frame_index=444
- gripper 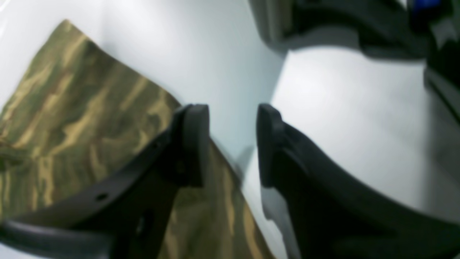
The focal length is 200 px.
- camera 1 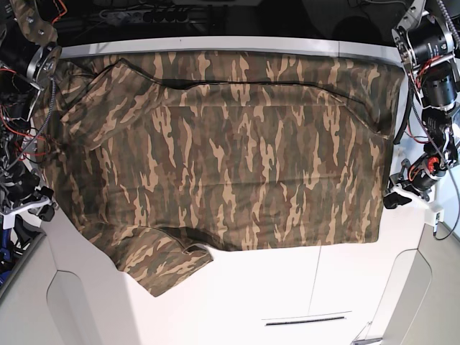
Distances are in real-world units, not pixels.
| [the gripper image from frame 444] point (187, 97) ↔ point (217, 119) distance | 3.6 centimeters |
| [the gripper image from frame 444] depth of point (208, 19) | 18.5 centimeters |
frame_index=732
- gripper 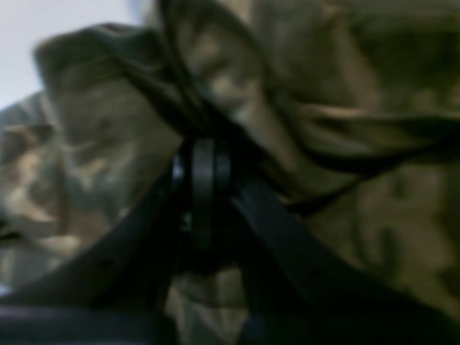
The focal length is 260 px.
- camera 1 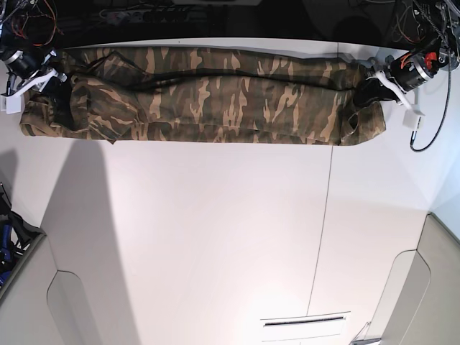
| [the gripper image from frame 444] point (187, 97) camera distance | 17.5 centimeters |
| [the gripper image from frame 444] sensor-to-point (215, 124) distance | 16.2 centimeters |
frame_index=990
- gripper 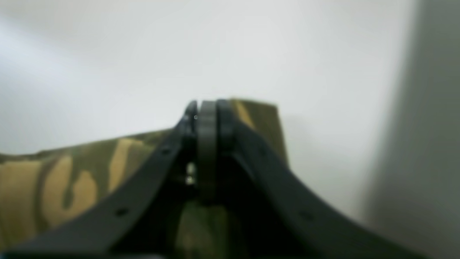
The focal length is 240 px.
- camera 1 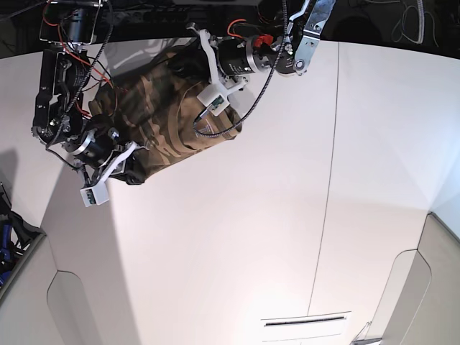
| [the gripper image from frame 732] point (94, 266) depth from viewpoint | 5.4 centimeters |
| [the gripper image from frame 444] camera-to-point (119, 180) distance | 6.5 centimeters |
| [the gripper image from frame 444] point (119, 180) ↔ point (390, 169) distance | 14.7 centimeters |
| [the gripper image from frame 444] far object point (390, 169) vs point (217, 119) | point (217, 119) |
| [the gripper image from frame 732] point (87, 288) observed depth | 4.9 centimeters |
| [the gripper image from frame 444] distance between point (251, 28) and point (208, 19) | 4.5 centimeters |
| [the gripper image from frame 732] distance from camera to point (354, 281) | 5.5 centimeters |
